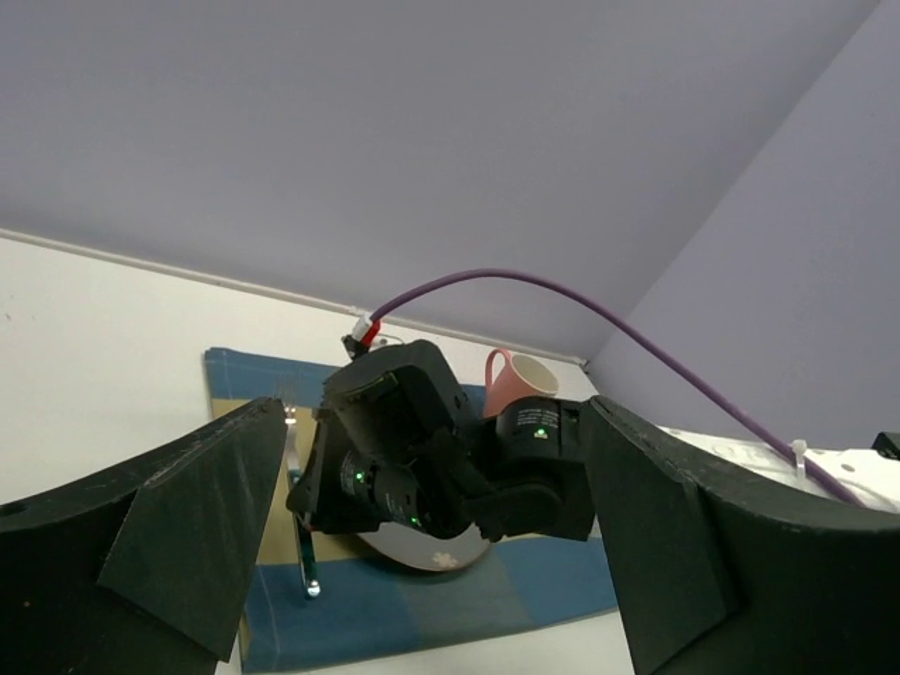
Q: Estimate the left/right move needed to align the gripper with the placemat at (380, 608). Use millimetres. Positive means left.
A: 59
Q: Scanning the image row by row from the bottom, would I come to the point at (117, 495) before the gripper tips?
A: yes
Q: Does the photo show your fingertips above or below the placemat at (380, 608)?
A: above
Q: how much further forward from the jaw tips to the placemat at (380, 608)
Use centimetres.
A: 4.2
